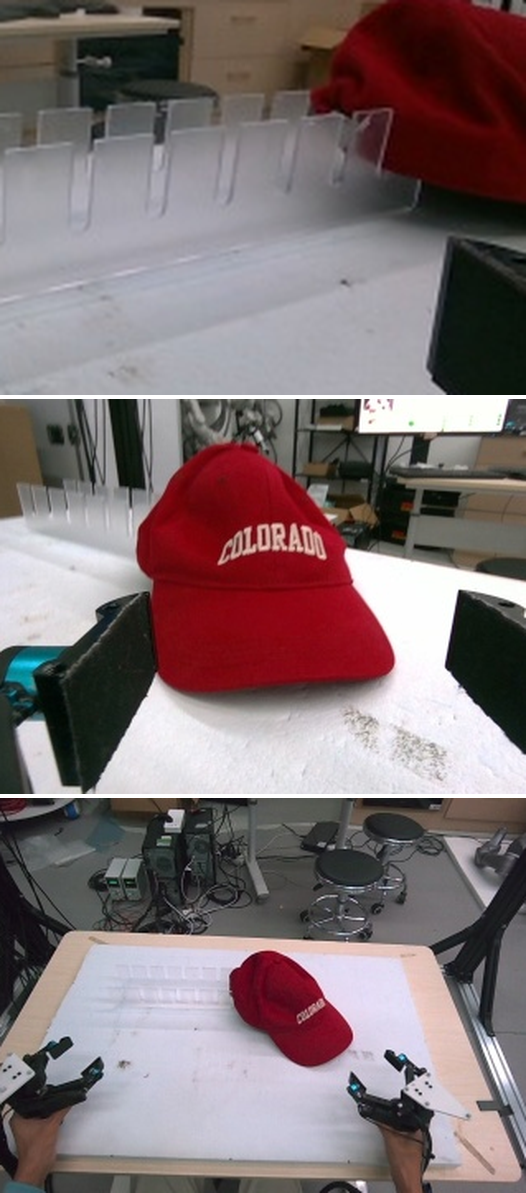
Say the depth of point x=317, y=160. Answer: 0.340 m
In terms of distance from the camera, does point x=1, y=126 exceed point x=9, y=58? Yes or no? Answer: no
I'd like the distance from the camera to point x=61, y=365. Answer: 0.210 m
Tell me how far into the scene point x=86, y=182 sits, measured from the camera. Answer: 0.255 m
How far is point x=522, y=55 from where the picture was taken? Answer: 0.397 m
